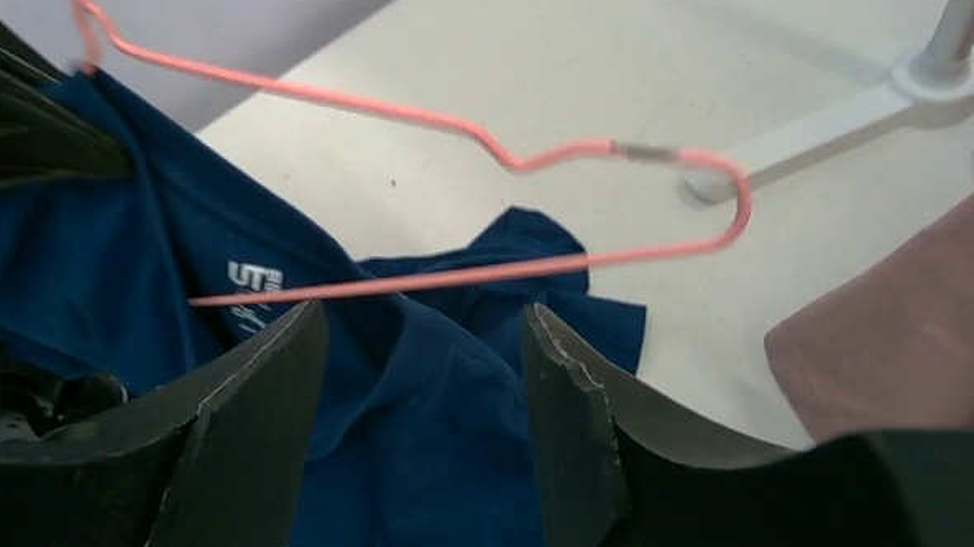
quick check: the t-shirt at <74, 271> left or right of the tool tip left
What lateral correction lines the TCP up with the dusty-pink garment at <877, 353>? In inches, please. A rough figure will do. 7 in right
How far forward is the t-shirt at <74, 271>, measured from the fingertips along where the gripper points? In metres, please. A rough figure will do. approx. 0.08 m
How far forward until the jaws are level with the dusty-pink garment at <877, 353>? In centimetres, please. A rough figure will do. approx. 4 cm
